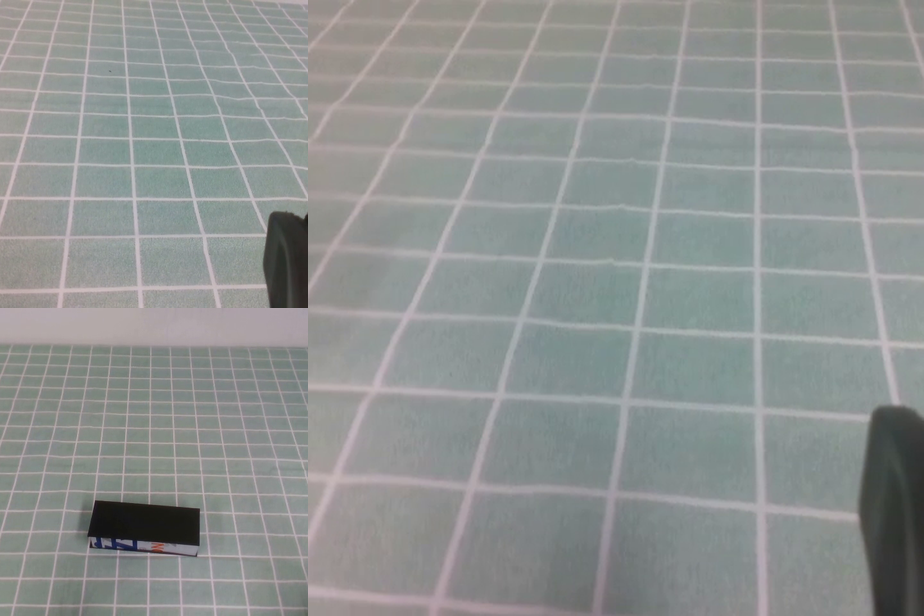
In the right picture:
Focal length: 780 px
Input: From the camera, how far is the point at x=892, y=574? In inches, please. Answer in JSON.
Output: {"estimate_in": 4.0}
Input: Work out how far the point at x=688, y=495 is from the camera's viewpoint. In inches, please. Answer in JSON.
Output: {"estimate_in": 10.4}
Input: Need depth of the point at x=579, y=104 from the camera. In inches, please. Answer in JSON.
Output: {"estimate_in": 18.4}
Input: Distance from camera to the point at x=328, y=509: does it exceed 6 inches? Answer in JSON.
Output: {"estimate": true}
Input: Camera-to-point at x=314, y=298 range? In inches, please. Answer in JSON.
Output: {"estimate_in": 13.7}
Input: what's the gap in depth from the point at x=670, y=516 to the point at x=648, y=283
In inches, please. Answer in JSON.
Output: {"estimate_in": 3.4}
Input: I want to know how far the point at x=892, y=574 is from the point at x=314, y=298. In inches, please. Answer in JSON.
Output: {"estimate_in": 11.9}
